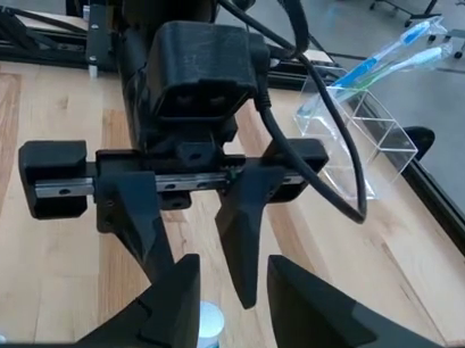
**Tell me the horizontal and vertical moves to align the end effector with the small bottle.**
0.4 cm left / 7.3 cm down.

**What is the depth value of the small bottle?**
20.7 cm.

